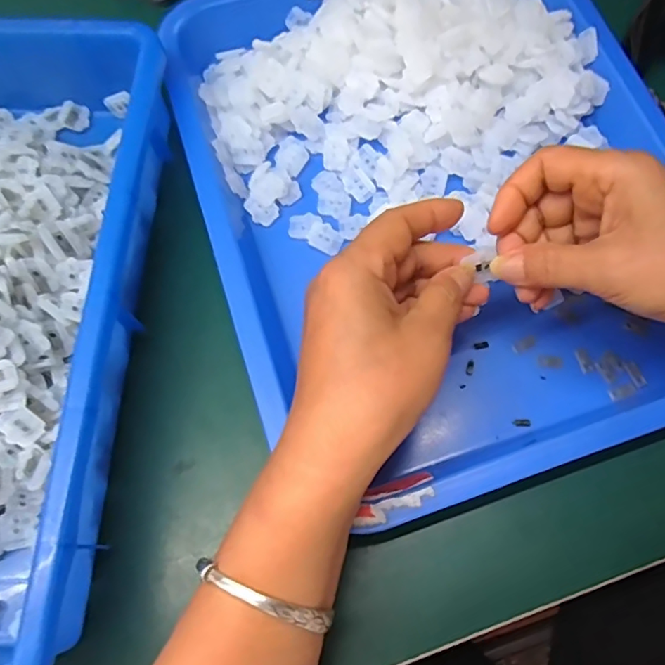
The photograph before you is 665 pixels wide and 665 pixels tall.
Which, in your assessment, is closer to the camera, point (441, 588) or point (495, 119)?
point (441, 588)

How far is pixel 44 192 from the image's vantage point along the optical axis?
0.354m

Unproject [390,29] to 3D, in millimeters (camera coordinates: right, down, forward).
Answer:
(41, -200, 372)

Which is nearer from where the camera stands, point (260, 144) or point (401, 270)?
point (401, 270)

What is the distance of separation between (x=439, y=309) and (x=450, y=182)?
154mm

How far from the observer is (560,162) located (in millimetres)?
251

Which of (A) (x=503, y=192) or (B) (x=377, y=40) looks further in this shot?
(B) (x=377, y=40)

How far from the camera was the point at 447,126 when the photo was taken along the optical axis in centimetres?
35.7

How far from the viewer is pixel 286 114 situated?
1.256ft

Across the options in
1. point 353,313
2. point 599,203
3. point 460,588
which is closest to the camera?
point 353,313

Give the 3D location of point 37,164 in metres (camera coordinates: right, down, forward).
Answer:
(-0.179, -0.102, 0.367)

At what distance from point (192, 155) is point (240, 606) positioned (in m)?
0.268

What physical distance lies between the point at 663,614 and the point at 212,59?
60.7 centimetres

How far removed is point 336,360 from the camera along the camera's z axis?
217 millimetres

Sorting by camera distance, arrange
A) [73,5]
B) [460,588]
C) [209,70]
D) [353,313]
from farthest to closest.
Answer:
[73,5] → [209,70] → [460,588] → [353,313]

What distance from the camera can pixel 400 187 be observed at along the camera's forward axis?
1.151 ft

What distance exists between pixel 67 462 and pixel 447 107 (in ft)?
1.001

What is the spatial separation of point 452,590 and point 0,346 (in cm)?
26.9

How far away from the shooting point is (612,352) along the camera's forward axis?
1.030 ft

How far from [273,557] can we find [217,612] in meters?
0.033

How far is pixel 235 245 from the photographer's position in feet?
1.091

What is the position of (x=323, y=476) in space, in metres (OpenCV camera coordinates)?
(-0.002, 0.057, 0.209)

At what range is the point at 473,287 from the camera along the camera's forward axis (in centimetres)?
27.5
